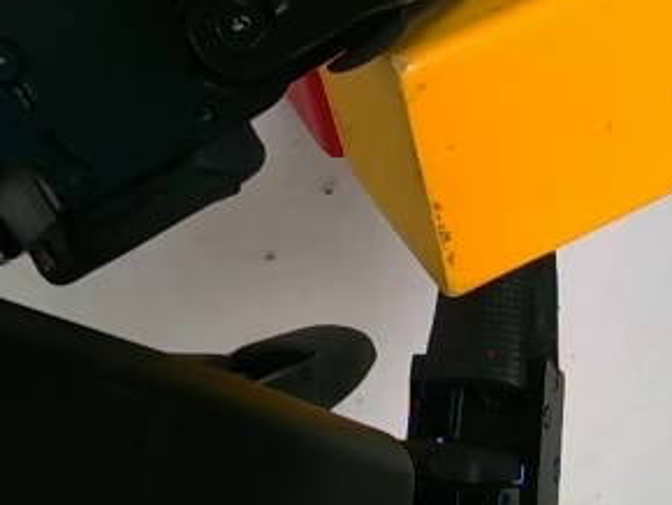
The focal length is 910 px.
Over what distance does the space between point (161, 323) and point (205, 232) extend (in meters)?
0.031

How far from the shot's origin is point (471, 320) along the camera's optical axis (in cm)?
14.9

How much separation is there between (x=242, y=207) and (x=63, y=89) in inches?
6.33

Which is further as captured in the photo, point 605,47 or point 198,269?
point 198,269

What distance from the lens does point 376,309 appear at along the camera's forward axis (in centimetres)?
28.3

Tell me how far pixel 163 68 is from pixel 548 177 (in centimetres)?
7.3

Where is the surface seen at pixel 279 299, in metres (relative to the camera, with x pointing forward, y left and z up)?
(0.266, 0.016, -0.014)

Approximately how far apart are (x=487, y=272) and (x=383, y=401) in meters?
0.167

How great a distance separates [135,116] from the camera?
0.086 metres

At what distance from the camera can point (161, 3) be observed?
87 mm

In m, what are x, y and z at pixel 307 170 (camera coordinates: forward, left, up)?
(0.243, 0.008, 0.022)

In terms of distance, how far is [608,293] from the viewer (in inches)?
12.60

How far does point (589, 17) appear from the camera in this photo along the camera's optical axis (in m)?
0.127

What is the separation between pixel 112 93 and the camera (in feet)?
0.277

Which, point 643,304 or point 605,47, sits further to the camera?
point 643,304

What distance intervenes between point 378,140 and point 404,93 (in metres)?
0.024

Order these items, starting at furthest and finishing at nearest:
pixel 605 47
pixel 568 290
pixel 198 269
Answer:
pixel 568 290 → pixel 198 269 → pixel 605 47

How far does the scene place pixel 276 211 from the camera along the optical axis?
0.812ft

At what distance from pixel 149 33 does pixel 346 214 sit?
0.172m

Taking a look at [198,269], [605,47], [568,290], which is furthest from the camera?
[568,290]

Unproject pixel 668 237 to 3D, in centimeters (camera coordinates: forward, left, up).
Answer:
(31.5, -11.5, 0.5)

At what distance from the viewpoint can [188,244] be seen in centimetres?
24.3
